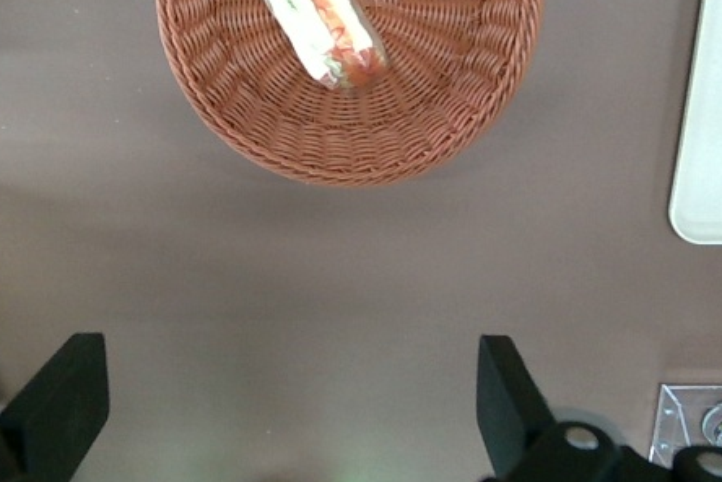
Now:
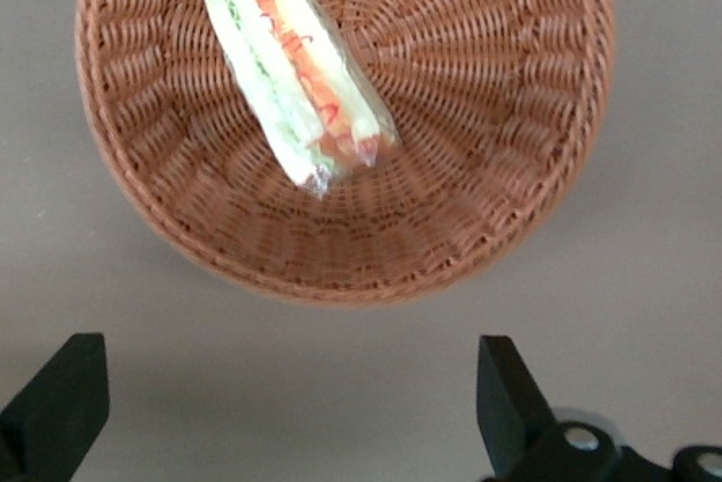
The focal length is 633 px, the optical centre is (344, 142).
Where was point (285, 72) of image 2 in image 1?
[308, 6]
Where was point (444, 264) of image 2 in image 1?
[420, 155]
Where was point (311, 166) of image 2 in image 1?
[325, 67]
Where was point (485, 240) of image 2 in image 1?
[450, 137]
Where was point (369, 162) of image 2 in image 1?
[366, 65]
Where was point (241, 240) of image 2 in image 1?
[270, 136]
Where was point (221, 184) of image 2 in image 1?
[255, 97]
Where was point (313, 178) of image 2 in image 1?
[327, 75]
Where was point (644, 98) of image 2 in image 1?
[573, 37]
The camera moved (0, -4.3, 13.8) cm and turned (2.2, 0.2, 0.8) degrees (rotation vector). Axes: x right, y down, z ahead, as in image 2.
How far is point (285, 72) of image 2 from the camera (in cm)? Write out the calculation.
Match in image 1: (308, 6)
Lens distortion: small
Without the rotation = (308, 6) rotated by (-2.2, -0.2, -0.8) degrees = (304, 32)
Shift in y = 32 - 72 = -40 px
Pixels from centre = 32 - 142 = -110 px
Depth = (focal length * move down - pixels from centre * move ahead) / shift = (633 * (-4.3) - (-110) * 13.8) / (-40) = (-2721.9 - (-1518)) / (-40) = -1203.9 / (-40) = 30.1 cm
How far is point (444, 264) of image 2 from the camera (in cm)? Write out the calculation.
Match in image 1: (420, 155)
Lens distortion: small
Without the rotation = (420, 155) rotated by (-2.2, -0.2, -0.8) degrees = (418, 178)
Shift in y = 178 - 264 = -86 px
Pixels from centre = 178 - 142 = 36 px
Depth = (focal length * move down - pixels from centre * move ahead) / shift = (633 * (-4.3) - 36 * 13.8) / (-86) = (-2721.9 - 496.8) / (-86) = -3218.7 / (-86) = 37.4 cm
